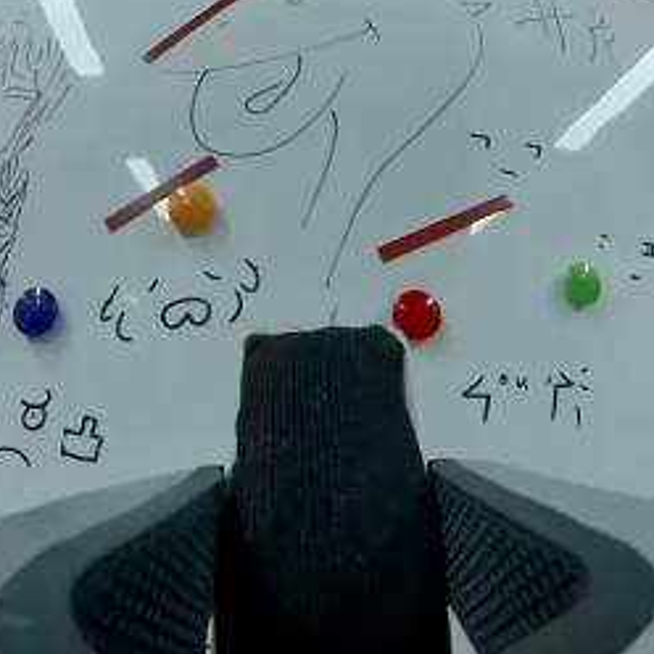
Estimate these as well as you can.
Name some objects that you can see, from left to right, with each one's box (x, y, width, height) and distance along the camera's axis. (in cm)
1. blue round magnet: [13, 287, 45, 51]; 20.3 cm
2. orange round magnet: [169, 185, 47, 52]; 22.8 cm
3. red round magnet: [393, 290, 50, 53]; 22.4 cm
4. green round magnet: [562, 261, 39, 48]; 23.7 cm

